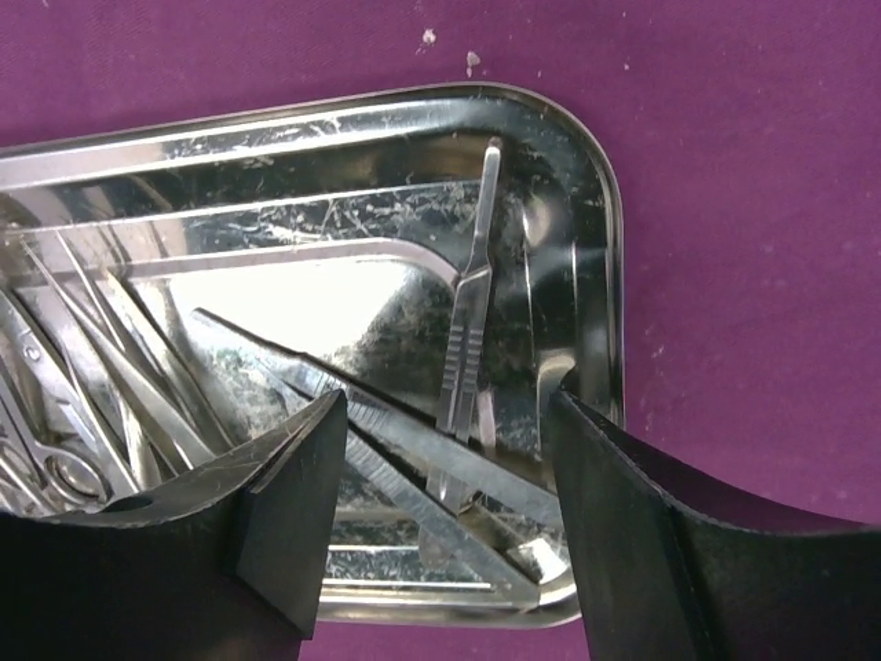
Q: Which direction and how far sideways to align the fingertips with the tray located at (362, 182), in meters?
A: left 0.021 meters
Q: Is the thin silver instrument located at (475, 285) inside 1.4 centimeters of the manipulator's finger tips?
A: no
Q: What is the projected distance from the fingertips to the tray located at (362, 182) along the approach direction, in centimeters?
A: 3.5 centimeters
